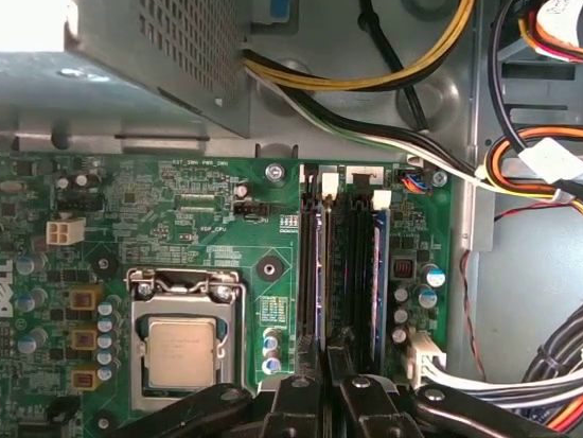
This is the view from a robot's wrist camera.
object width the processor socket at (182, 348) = 0.032 meters
